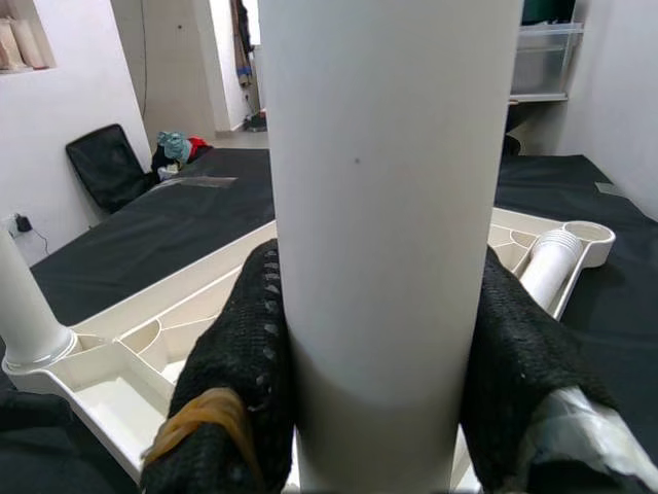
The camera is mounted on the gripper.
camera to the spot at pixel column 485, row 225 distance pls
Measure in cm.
6 cm
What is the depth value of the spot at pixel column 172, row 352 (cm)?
36 cm
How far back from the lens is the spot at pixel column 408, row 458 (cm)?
7 cm
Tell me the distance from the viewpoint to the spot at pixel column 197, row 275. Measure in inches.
18 in
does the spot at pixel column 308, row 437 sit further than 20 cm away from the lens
no
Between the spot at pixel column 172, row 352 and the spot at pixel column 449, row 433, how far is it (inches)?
13 in
